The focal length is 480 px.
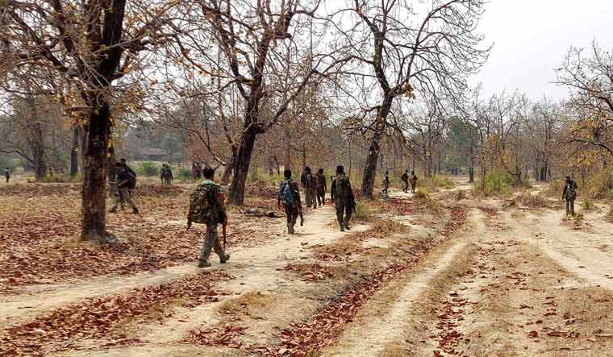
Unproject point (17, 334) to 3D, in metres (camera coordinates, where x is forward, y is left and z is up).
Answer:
(5.27, 3.15, -1.70)

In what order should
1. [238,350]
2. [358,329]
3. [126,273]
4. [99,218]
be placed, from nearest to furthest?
[238,350] < [358,329] < [126,273] < [99,218]

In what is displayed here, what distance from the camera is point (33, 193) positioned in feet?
85.0

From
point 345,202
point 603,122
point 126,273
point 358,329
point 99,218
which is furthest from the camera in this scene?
point 603,122

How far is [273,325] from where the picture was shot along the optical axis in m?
6.45

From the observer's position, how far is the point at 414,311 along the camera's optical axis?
288 inches

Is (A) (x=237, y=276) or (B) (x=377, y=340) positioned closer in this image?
(B) (x=377, y=340)

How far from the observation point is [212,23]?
7.97m

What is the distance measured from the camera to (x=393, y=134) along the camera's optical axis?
882 inches

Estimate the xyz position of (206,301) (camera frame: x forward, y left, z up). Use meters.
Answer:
(7.10, 1.46, -1.81)

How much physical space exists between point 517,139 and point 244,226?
178 feet

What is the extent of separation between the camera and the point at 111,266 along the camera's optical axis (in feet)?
30.0

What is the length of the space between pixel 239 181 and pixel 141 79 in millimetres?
12481

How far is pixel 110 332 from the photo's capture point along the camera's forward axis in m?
5.59

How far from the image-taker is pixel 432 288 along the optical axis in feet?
29.0

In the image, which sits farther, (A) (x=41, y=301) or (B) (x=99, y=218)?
(B) (x=99, y=218)

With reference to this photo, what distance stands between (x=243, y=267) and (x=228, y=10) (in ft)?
17.0

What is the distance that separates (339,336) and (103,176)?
22.1 ft

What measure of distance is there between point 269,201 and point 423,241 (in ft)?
38.7

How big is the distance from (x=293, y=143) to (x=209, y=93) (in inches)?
996

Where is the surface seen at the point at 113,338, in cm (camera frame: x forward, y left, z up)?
(542, 216, -179)

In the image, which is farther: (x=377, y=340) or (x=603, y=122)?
(x=603, y=122)

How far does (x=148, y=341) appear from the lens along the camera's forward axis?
538cm
